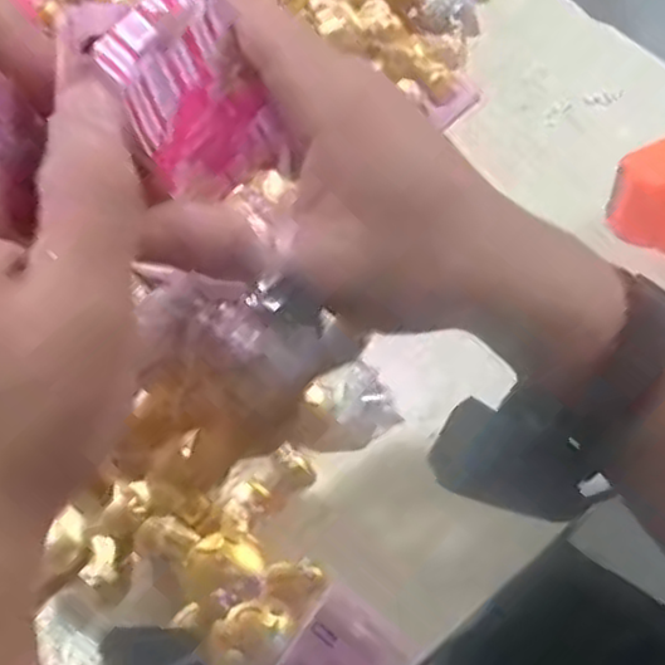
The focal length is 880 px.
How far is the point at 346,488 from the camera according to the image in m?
0.50

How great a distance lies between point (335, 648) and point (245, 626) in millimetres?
45

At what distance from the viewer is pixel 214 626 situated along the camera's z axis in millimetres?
436

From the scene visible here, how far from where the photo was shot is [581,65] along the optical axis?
0.68 meters

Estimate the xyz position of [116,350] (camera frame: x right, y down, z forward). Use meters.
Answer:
(-0.052, 0.004, 0.221)

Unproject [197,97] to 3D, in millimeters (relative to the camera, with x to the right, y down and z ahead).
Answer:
(-37, -66, 255)

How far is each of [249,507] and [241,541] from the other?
2.1 centimetres

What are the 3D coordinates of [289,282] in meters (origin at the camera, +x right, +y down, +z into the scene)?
(-0.012, -0.015, 0.263)

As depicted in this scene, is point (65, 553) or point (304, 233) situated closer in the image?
point (304, 233)

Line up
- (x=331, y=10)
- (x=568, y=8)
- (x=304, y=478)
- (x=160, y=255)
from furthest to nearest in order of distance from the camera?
(x=568, y=8) → (x=331, y=10) → (x=304, y=478) → (x=160, y=255)

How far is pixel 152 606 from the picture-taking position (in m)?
0.49

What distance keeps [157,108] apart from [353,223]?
2.47 inches

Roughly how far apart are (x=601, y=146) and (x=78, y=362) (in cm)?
52.9

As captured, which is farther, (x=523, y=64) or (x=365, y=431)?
(x=523, y=64)

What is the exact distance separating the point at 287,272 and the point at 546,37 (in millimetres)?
528

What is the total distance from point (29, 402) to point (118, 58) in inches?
3.47

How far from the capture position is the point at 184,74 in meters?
0.25

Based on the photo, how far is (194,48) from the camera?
0.25 meters

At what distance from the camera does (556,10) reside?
716mm

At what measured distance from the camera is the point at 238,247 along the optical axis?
257 millimetres

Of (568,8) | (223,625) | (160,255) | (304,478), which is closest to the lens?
(160,255)

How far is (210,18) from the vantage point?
25.0 centimetres
